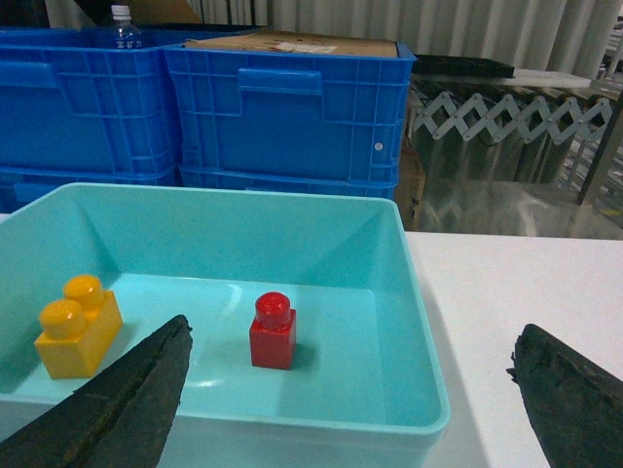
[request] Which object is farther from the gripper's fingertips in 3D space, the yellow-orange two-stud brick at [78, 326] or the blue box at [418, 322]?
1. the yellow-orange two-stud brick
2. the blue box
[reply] 1. the yellow-orange two-stud brick
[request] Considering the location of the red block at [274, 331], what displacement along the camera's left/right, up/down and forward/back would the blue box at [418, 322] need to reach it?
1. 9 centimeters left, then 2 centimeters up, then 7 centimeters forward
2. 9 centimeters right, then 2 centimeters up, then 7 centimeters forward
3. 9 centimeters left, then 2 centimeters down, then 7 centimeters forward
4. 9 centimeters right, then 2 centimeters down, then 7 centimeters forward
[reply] 3. 9 centimeters left, then 2 centimeters down, then 7 centimeters forward
